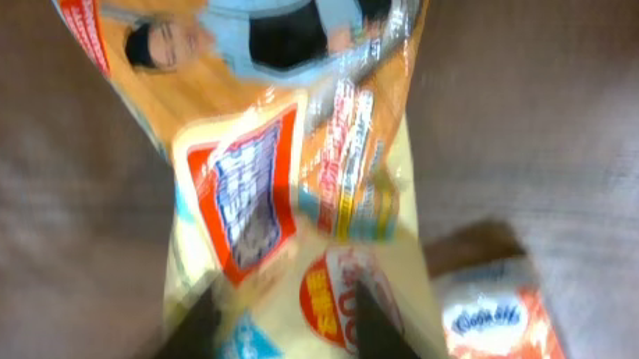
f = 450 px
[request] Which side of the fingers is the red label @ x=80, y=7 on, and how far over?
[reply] left 68 mm
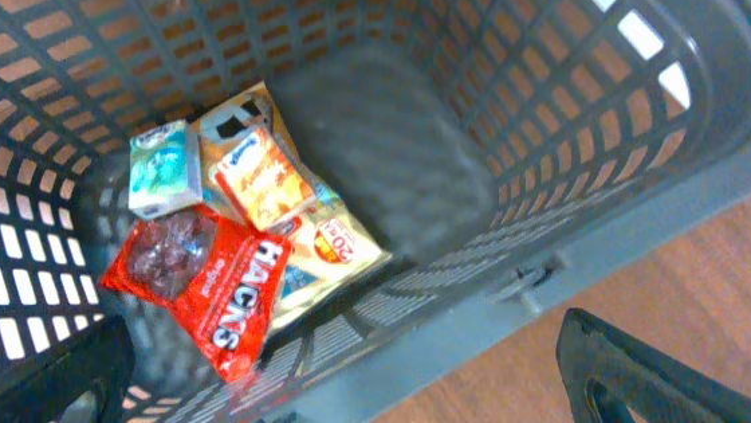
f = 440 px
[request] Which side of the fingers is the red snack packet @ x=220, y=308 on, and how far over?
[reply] left 97 mm
